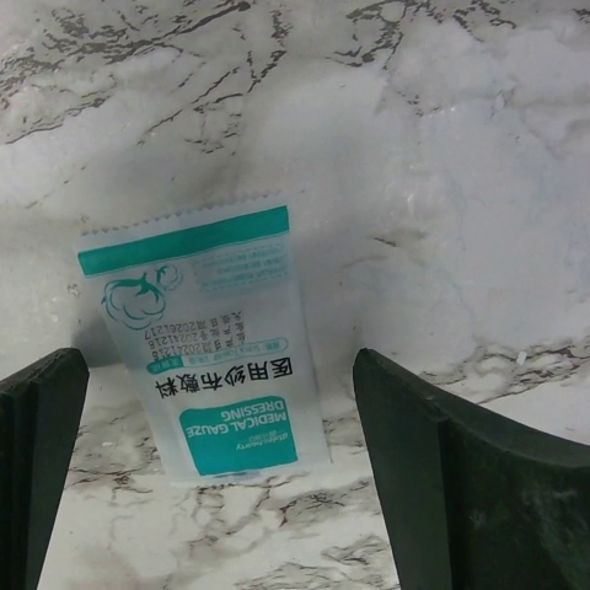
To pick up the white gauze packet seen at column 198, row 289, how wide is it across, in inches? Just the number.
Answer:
2.3
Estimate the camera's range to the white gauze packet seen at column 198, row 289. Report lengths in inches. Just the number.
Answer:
5.6
